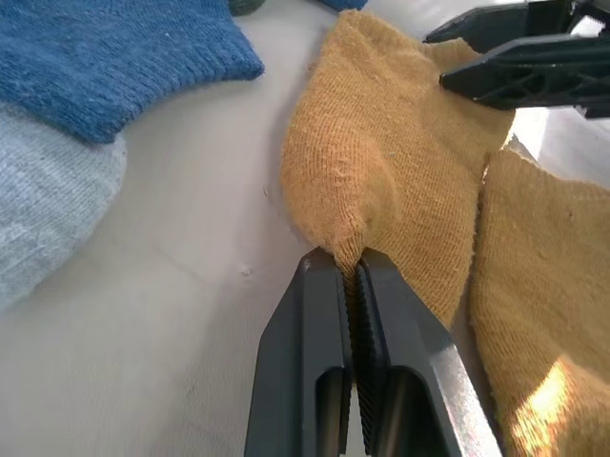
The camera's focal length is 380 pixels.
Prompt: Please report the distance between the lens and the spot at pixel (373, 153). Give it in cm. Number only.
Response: 11.9

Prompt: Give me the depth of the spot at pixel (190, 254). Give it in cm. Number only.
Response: 9.7

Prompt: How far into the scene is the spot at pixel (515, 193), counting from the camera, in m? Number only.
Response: 0.144

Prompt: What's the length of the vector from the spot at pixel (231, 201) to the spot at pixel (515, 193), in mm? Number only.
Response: 109

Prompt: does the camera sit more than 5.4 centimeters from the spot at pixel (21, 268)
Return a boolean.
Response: True

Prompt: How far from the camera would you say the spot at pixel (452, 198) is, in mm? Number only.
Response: 128

